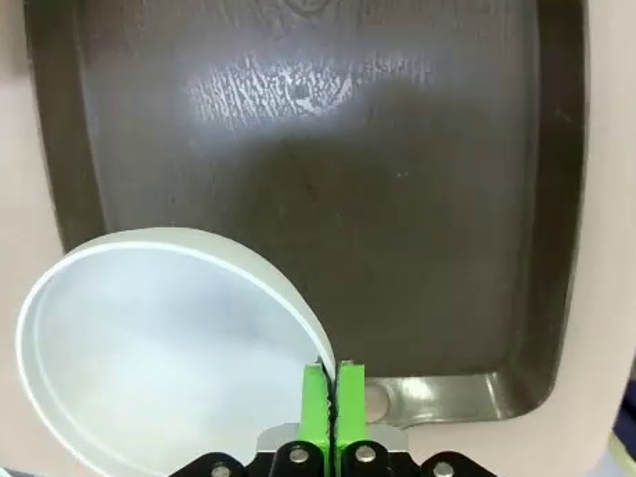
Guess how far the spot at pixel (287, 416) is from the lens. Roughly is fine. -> 17 centimeters.
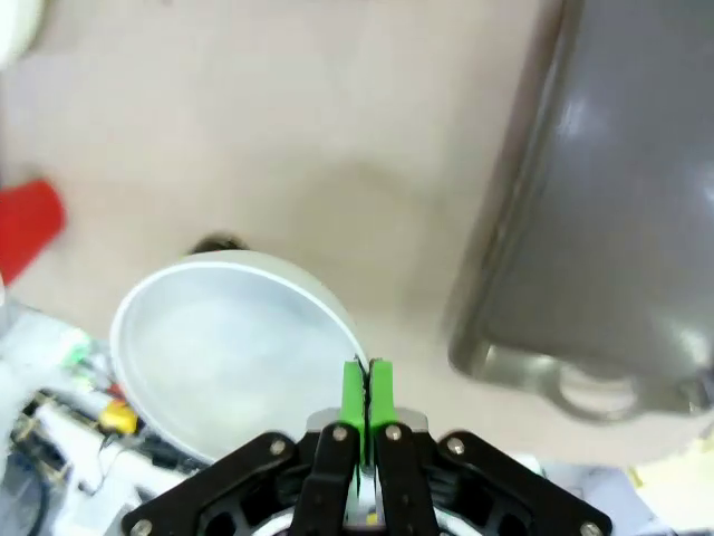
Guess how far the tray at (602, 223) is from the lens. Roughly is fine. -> 23 centimeters.
